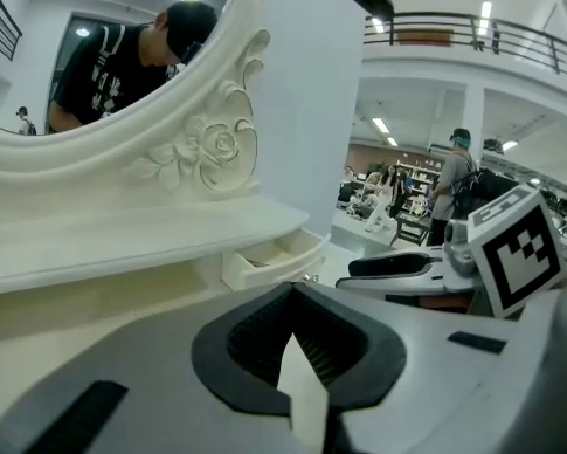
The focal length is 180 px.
Please give distance of the spot at pixel [182, 117] from the spot at pixel [232, 184]. Measure in millimetres. Leave out the unit.
131
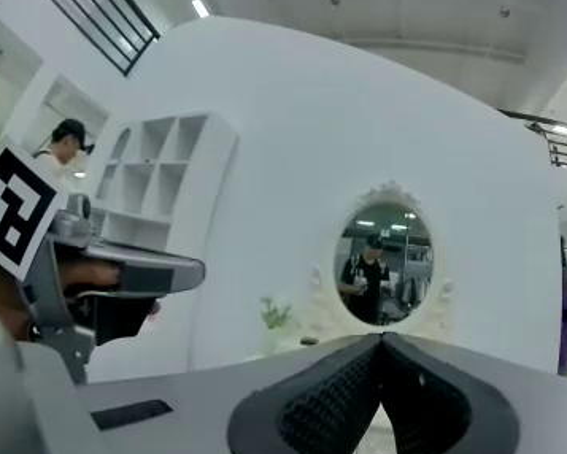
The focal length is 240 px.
Please give distance of the spot at pixel [216, 292] from the spot at pixel [273, 19]. Measure in millimetres. Leave out the unit.
5805
